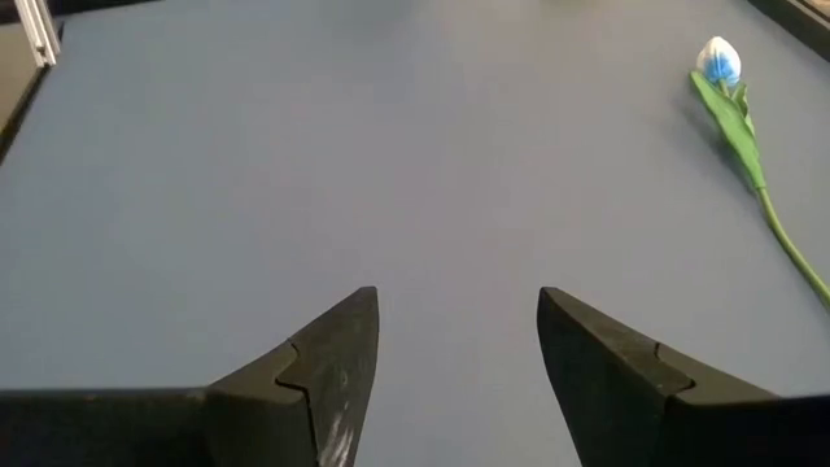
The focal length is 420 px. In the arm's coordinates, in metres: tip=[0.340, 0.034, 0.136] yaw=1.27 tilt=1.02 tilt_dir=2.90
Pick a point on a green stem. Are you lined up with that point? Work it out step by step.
Green stem: pixel (796, 257)
Spot straight below the gripper: (465, 426)
Error right in the picture ≈ 0.209 m
Error up in the picture ≈ 0.094 m
Picture right, in the arm's axes = (cos(yaw), sin(yaw)) = (cos(1.27), sin(1.27)) = (0.296, 0.955)
Picture up, in the arm's axes = (-sin(yaw), cos(yaw)) = (-0.955, 0.296)
Move = error right × picture right + error up × picture up = 0.209 × (0.296, 0.955) + 0.094 × (-0.955, 0.296) = (-0.028, 0.227) m
Goal = tip + move = (0.340, 0.034) + (-0.028, 0.227) = (0.312, 0.261) m
Length of the move = √((-0.028)² + 0.227²) = 0.229 m
Lined up (within 0.02 m)? 0.229 ≥ 0.02, so no
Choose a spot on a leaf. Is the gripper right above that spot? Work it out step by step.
Leaf: pixel (724, 109)
Spot straight below the gripper: (465, 426)
Error right in the picture ≈ 0.206 m
Error up in the picture ≈ 0.214 m
Picture right, in the arm's axes = (cos(yaw), sin(yaw)) = (cos(1.27), sin(1.27)) = (0.296, 0.955)
Picture up, in the arm's axes = (-sin(yaw), cos(yaw)) = (-0.955, 0.296)
Move = error right × picture right + error up × picture up = 0.206 × (0.296, 0.955) + 0.214 × (-0.955, 0.296) = (-0.143, 0.260) m
Goal = tip + move = (0.340, 0.034) + (-0.143, 0.260) = (0.197, 0.294) m
Length of the move = √((-0.143)² + 0.260²) = 0.297 m
Lined up (within 0.02 m)? 0.297 ≥ 0.02, so no
